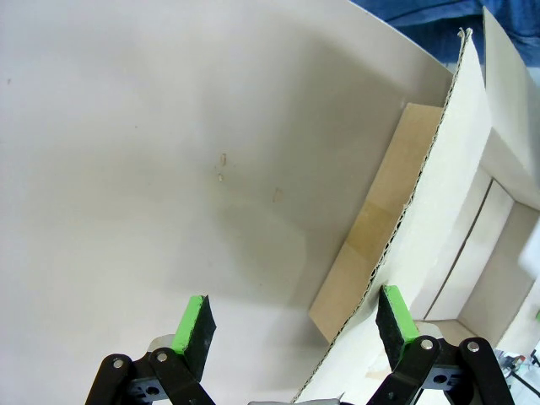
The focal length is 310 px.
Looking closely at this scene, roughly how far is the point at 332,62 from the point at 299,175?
10.3 centimetres

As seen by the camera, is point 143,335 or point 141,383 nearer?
point 141,383

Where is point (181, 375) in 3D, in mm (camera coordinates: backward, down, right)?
(-84, 53, -28)

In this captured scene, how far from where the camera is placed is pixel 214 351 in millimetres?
298

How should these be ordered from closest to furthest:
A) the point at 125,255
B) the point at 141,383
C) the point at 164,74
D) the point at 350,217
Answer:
the point at 141,383 < the point at 164,74 < the point at 125,255 < the point at 350,217

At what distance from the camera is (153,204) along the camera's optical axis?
229 mm

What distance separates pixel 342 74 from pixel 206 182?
150 mm

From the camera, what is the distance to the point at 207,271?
264 millimetres

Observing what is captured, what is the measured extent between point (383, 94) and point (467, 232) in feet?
0.827

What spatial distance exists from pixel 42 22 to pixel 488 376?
12.46 inches

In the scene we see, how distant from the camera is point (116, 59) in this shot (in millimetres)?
184

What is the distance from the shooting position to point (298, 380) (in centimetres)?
36.4

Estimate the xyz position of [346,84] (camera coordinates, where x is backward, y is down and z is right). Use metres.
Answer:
(-0.251, -0.108, 0.067)

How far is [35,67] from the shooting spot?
0.530 feet

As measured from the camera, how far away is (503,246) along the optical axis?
0.405 metres

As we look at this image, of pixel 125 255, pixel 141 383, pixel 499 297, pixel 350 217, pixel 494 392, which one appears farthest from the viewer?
pixel 499 297

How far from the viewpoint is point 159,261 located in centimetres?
24.6

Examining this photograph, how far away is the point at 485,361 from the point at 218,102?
0.225m

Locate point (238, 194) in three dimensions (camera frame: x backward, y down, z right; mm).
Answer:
(-251, -10, -26)

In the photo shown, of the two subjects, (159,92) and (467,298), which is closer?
(159,92)

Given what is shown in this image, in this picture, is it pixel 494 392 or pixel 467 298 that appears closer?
pixel 494 392

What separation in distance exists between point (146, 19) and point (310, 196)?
201 mm

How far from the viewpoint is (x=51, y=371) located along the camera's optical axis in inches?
9.36
